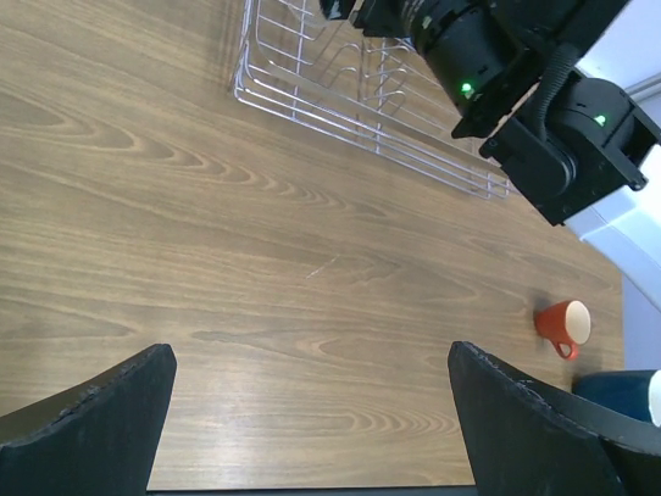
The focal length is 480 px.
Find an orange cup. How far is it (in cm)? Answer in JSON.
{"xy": [565, 324], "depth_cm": 65.1}
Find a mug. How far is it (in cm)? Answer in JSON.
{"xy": [629, 393], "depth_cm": 64.9}
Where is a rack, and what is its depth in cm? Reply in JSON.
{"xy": [337, 102], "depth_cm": 54.7}
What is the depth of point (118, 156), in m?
0.415
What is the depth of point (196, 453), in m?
0.421
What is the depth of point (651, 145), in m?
0.290
